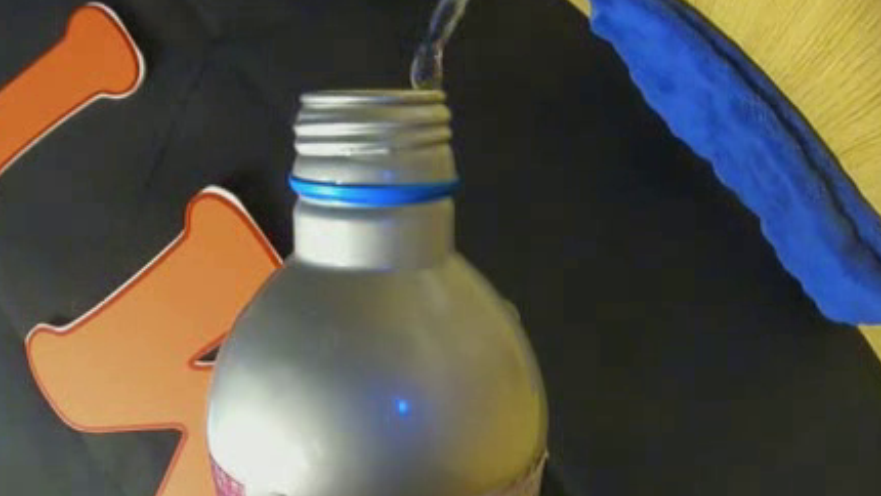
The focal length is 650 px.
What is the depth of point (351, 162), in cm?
9.7
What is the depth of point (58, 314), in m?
0.581
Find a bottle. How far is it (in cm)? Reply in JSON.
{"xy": [380, 408], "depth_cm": 9.3}
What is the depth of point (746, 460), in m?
0.426
